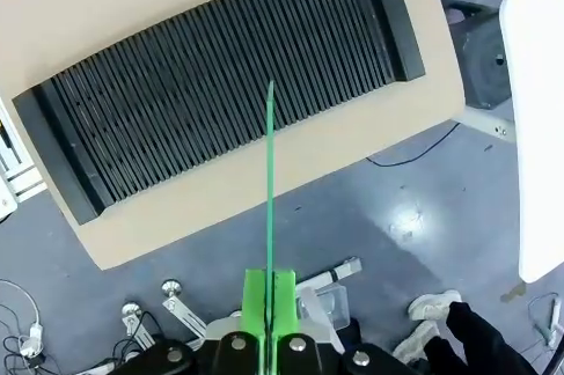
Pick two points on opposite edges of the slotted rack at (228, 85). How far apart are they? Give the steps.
Physical size: about 17.6 cm
Edge pixels: (192, 9), (250, 142)
Apparent size = sqrt((250 - 192)^2 + (142 - 9)^2) = 145 px
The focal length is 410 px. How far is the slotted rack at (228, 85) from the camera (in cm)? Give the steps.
Depth = focal length * physical size / apparent size = 410 * 17.6 / 145 = 49.8 cm
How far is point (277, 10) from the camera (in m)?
0.462
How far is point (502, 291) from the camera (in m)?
2.004
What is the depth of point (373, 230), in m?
1.691
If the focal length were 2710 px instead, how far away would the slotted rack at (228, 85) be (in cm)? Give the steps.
Depth = focal length * physical size / apparent size = 2710 * 17.6 / 145 = 328.9 cm
